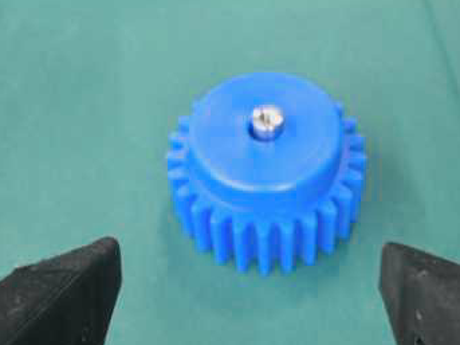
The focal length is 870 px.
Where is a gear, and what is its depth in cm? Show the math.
Position in the image: (267, 159)
Opposite edges: (266, 73), (266, 273)
Span in pixels = 273 − 73 = 200 px
True span ≈ 8.0 cm
Distance = focal length × true span ÷ span in pixels = 870 × 8.0 ÷ 200 = 34.8 cm
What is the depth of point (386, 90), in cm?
40.0
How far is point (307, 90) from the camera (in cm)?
34.2
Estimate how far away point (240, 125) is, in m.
0.333
